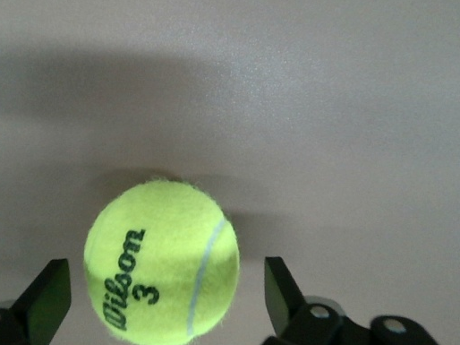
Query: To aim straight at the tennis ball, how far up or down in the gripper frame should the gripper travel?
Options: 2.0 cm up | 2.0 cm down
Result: 2.0 cm up
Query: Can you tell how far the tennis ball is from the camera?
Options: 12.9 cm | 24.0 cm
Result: 12.9 cm
